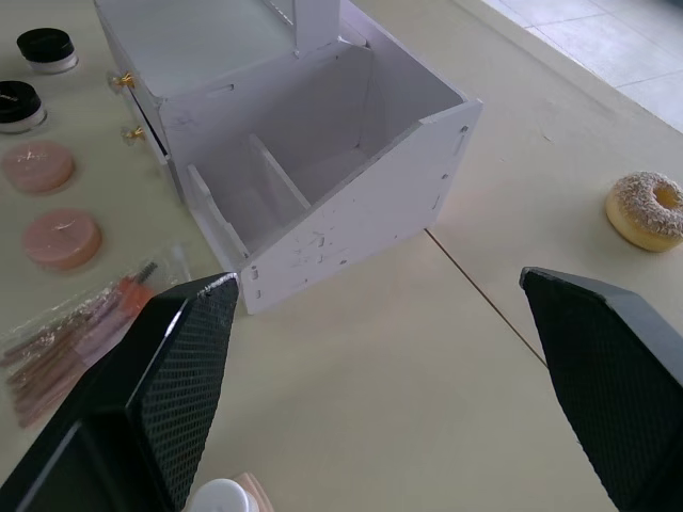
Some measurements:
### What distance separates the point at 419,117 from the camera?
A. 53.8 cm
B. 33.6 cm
B

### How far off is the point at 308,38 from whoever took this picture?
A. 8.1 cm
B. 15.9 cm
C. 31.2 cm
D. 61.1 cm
C

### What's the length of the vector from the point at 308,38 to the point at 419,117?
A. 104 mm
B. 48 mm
A

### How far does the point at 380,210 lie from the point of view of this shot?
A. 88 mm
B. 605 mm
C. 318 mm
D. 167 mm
C

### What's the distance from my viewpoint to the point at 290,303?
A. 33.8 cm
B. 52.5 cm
A

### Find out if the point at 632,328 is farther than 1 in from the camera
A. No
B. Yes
B

